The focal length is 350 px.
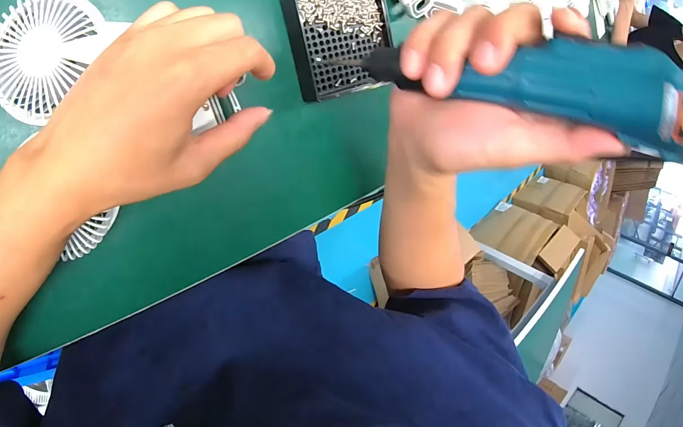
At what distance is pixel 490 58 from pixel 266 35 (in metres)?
0.177

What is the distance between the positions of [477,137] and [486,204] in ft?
6.022

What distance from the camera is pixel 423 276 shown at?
1.075 feet

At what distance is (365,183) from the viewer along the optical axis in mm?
338

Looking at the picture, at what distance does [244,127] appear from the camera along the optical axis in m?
0.182

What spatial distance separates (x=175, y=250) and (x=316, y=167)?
0.456 ft

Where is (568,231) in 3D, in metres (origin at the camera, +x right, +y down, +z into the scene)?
(1.293, 0.126, 1.660)

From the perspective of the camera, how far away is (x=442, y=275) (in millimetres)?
330

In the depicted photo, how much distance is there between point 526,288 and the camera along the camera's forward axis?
1.591 meters

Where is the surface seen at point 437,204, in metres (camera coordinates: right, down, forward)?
(0.067, -0.006, 0.238)

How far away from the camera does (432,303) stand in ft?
1.075

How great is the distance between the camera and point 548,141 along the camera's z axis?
0.466ft

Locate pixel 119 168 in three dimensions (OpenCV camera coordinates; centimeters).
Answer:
(-9.9, -1.9, 13.1)

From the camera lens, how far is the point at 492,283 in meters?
1.216

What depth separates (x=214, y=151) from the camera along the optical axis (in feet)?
0.563
